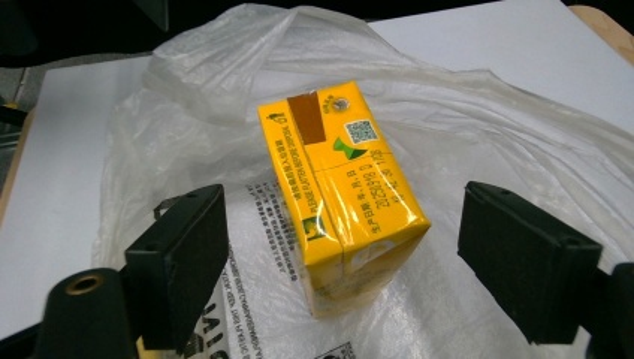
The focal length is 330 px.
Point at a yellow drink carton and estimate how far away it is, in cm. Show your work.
Pixel: (362, 223)
Edge pixels: (288, 212), (405, 181)
Apparent span = √((405 - 288)² + (212 - 181)²) = 121 px
Real span ≈ 3.8 cm
Depth = focal length · real span / apparent span = 330 · 3.8 / 121 = 10.4 cm
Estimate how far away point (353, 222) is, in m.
0.096
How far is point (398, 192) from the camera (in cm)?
10.0
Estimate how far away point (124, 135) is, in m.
0.178
